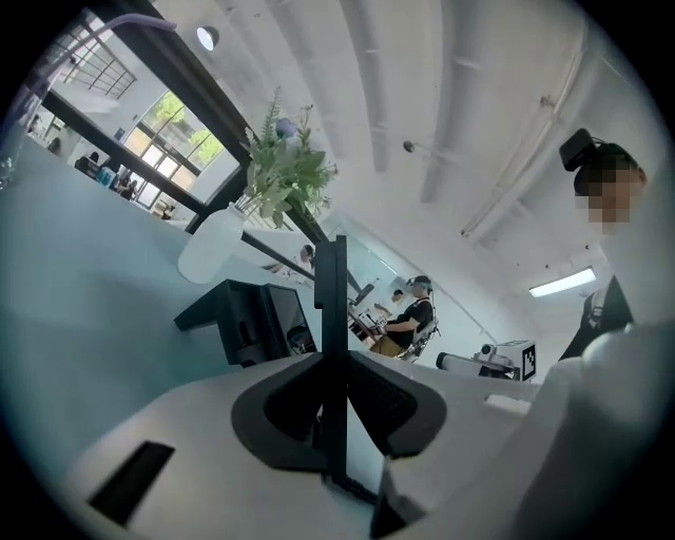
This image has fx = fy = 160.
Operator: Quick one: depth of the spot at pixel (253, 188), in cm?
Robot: It's about 23.4 centimeters away.
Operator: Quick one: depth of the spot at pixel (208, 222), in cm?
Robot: It's about 17.7 centimeters away.
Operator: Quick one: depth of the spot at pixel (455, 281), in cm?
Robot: It's about 287.4 centimeters away.
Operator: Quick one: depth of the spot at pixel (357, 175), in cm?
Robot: It's about 407.6 centimeters away.
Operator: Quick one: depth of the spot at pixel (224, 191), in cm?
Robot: It's about 35.2 centimeters away.
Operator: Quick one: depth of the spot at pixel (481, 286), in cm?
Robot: It's about 263.8 centimeters away.
